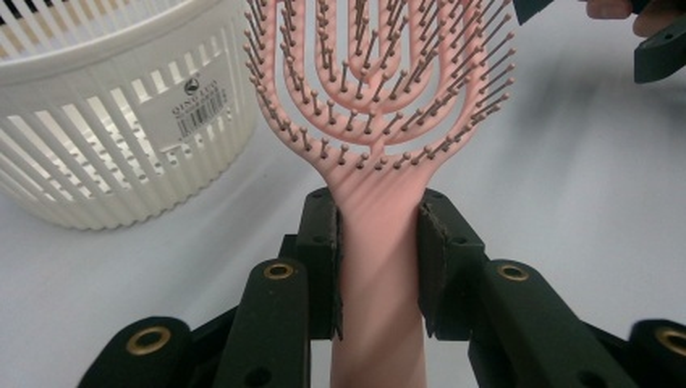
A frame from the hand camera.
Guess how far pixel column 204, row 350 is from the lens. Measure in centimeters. 6.5 cm.
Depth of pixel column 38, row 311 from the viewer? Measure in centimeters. 16.0 cm.
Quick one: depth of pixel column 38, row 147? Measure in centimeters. 13.7 cm.
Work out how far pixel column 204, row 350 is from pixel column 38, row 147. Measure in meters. 0.128 m.
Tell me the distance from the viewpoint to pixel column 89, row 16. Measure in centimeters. 29.3 cm.
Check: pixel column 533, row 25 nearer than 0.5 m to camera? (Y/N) Y.
